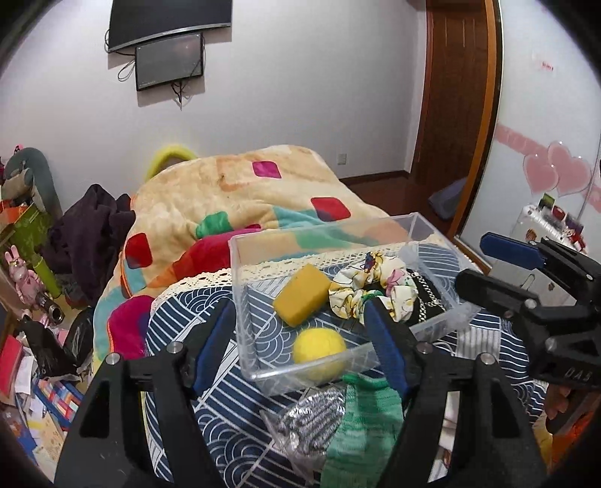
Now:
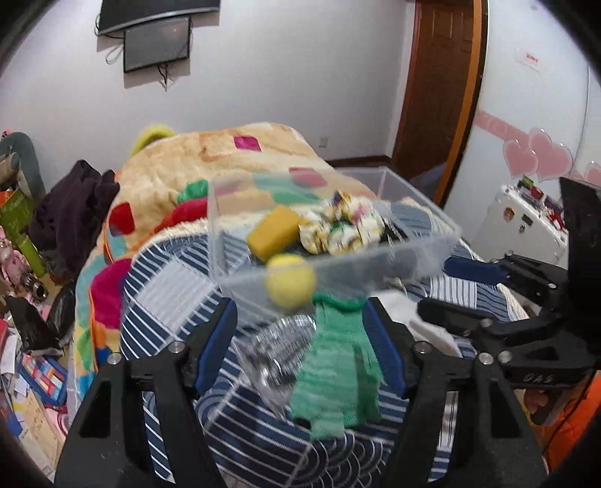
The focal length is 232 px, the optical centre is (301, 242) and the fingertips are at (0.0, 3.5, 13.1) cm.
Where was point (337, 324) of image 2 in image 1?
[366, 405]
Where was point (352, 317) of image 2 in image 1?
[381, 394]
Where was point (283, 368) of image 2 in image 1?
[313, 442]
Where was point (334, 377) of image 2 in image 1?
[361, 454]
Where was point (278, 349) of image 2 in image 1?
[308, 425]
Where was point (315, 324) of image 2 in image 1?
[345, 401]
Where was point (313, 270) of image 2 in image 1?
[343, 344]
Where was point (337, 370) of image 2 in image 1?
[364, 448]
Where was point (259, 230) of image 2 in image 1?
[287, 294]
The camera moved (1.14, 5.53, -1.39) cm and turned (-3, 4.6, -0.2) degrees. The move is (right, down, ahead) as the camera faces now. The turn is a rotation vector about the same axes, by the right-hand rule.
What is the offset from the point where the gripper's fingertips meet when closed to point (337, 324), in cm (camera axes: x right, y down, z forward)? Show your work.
Match in image 1: (366, 405)
Lens distortion: too large to triangulate
Depth ~ 16.5 cm
Right of the camera ~ 2.7 cm
Down from the camera ~ 6.2 cm
From the fingertips = (right, down, depth) - fingertips = (2.7, 6.2, 16.5) - (0.0, 3.5, 13.1) = (2.7, 2.7, 3.4) cm
Would the fingertips close on that exact spot? no
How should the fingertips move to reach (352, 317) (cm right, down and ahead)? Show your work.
Match in image 1: (381, 394)
Lens distortion: too large to triangulate
Depth ~ 17.1 cm
Right of the camera ~ 4.0 cm
Down from the camera ~ 5.8 cm
From the fingertips = (right, down, depth) - fingertips = (4.0, 5.8, 17.1) - (0.0, 3.5, 13.1) = (4.0, 2.3, 4.0) cm
Would the fingertips close on that exact spot? no
